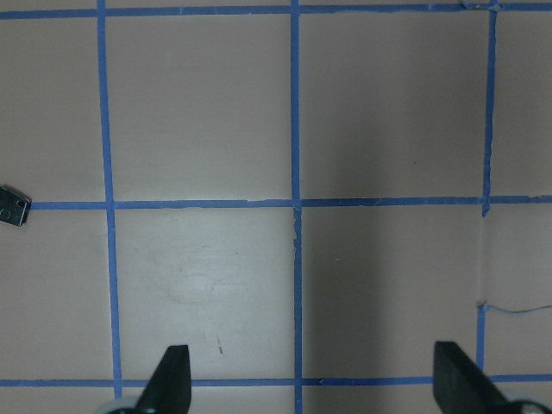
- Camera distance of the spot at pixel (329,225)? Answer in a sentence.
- In camera coordinates, the spot at pixel (329,225) has a depth of 51.3 centimetres.
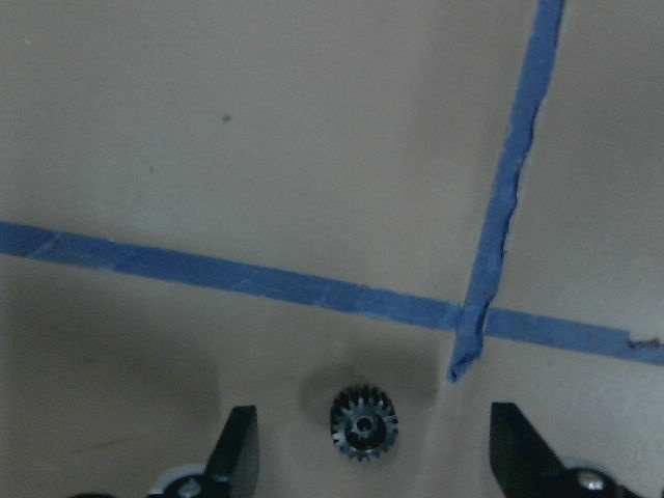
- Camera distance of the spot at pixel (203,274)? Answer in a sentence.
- In camera coordinates, the spot at pixel (203,274) has a depth of 15.3 centimetres.
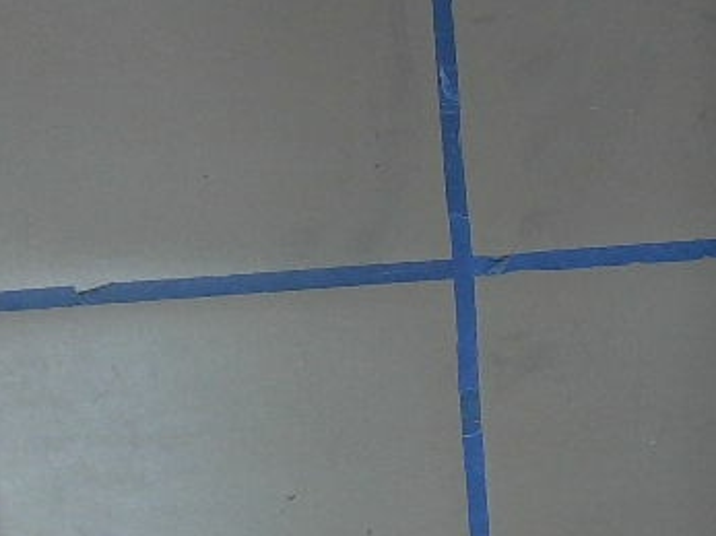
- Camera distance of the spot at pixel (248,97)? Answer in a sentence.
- In camera coordinates, the spot at pixel (248,97) has a depth of 47.3 centimetres.
